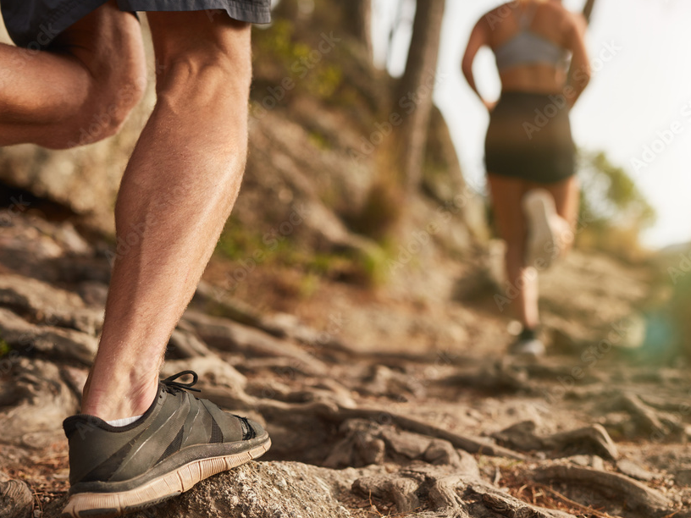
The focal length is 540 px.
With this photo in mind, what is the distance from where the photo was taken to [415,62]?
24.6ft

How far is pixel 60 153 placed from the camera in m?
4.19

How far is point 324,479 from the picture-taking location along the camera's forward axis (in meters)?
1.50

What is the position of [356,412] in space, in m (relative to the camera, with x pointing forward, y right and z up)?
(2.04, 0.04, -0.58)

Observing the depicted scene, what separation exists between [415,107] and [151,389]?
22.6 ft

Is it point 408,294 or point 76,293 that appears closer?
point 76,293

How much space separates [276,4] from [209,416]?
31.1 feet

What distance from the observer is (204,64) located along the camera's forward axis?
1.31 meters

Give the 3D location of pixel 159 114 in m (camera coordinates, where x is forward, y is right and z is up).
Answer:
(1.25, -0.43, 0.34)

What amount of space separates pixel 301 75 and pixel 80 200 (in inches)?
193

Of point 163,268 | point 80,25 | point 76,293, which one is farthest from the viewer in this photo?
point 76,293

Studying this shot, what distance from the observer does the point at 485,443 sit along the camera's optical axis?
1894 mm

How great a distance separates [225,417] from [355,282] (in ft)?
15.8

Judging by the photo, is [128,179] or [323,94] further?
[323,94]

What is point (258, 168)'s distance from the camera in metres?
6.32

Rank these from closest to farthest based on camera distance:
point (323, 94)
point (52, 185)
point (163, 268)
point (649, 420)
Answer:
1. point (163, 268)
2. point (649, 420)
3. point (52, 185)
4. point (323, 94)

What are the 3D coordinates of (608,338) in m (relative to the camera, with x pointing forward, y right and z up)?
(4.90, 2.37, -0.72)

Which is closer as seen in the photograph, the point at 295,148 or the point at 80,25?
the point at 80,25

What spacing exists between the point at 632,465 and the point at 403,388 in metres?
1.41

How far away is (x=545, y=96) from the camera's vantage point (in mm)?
3699

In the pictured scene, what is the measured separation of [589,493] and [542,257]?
83.8 inches

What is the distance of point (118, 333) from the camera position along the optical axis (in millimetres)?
1117

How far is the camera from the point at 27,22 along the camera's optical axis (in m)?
1.45
